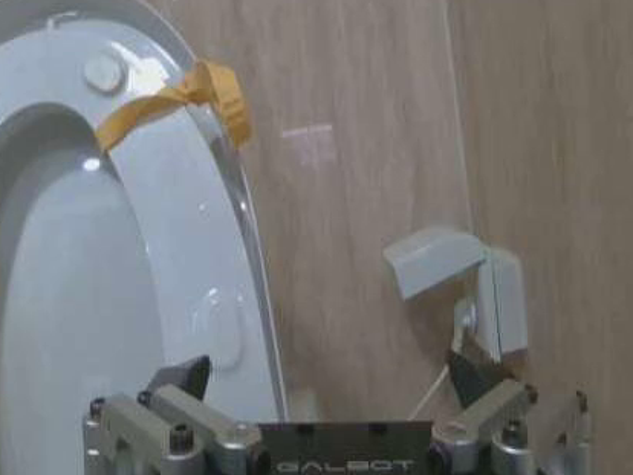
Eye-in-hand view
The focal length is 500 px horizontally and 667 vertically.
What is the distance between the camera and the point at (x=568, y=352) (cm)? 58.7cm.
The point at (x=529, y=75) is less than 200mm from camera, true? No.
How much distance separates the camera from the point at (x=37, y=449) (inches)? 17.7in.
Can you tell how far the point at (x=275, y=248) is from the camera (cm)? 71.9cm.
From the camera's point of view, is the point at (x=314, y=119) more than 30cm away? Yes.
